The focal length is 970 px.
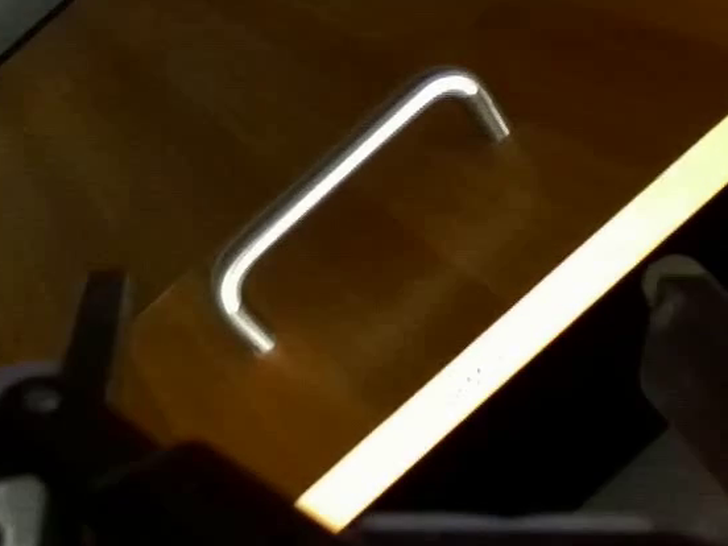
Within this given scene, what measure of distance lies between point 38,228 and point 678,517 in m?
0.48

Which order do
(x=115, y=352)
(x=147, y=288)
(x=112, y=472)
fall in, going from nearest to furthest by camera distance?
(x=112, y=472) < (x=115, y=352) < (x=147, y=288)

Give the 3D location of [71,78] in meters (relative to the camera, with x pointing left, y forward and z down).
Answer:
(0.244, 0.779, -0.163)

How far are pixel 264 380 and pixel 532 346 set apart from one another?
0.07 meters

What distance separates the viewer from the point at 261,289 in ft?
1.00

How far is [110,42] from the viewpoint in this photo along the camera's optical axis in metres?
0.79

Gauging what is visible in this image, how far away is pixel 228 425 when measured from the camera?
274 mm

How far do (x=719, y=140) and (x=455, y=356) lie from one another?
87 mm

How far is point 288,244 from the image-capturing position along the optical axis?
0.31m

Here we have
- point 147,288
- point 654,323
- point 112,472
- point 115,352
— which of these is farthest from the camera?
point 147,288

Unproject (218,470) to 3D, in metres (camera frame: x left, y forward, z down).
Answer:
(0.014, 0.095, 0.019)

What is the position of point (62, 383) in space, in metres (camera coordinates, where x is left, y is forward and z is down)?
(0.037, 0.116, 0.014)

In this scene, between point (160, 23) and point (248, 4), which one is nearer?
point (248, 4)

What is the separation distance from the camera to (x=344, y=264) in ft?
0.97

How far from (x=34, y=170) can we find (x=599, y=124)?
1.721 feet

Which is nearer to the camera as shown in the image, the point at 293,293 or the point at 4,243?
the point at 293,293

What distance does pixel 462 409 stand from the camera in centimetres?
25.5

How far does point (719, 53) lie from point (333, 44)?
1.135ft

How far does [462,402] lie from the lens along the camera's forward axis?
0.836 feet

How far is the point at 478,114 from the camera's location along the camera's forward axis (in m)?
0.29

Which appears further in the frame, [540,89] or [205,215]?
[205,215]

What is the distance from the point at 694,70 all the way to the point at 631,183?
4.1 centimetres

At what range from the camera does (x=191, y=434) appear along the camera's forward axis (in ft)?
0.91
